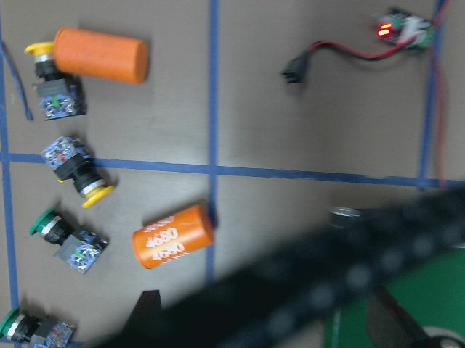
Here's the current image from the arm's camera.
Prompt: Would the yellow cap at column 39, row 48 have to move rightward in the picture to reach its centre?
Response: Yes

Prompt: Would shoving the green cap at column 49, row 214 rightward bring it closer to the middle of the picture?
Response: Yes

